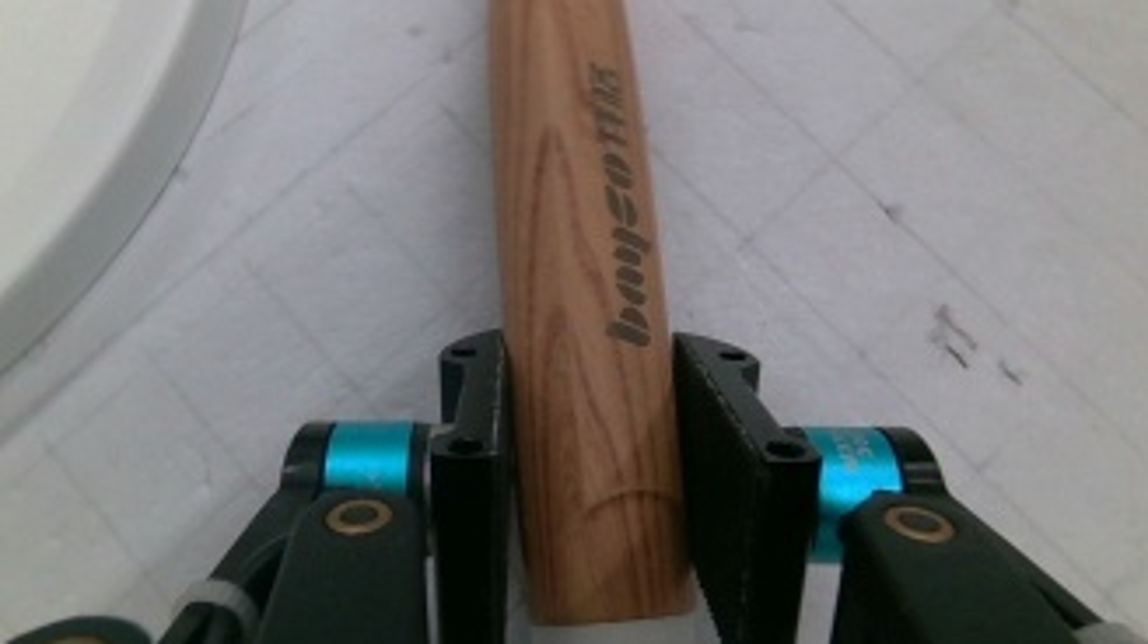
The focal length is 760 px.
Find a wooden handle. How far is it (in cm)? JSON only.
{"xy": [586, 334], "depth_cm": 8.6}
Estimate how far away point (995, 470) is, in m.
0.111
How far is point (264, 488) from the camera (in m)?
0.111
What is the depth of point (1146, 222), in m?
0.117
